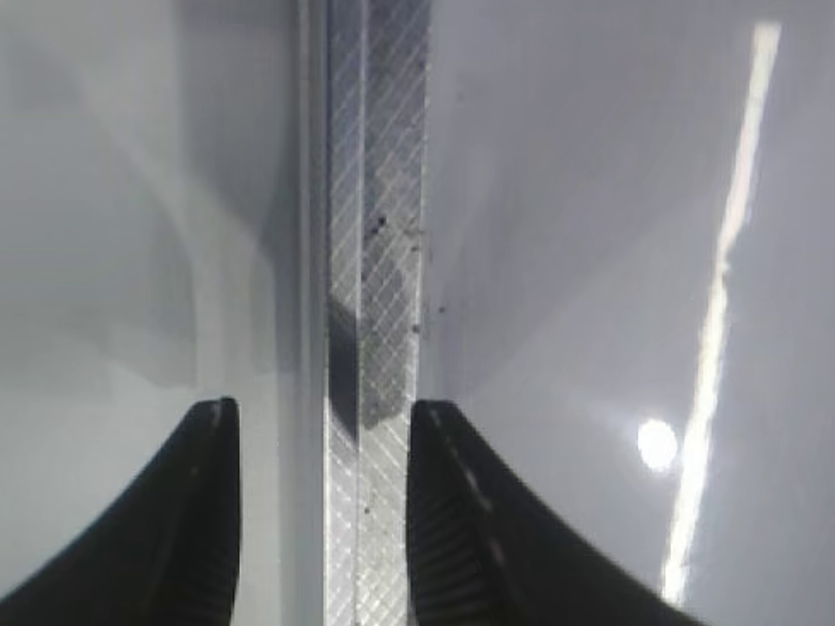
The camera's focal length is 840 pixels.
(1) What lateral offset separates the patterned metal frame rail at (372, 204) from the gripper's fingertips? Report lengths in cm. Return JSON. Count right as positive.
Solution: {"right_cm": 0.7}
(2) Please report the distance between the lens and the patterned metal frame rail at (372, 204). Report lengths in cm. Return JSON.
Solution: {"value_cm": 12.7}
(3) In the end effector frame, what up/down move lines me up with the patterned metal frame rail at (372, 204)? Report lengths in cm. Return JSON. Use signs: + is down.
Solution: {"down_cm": -3.3}
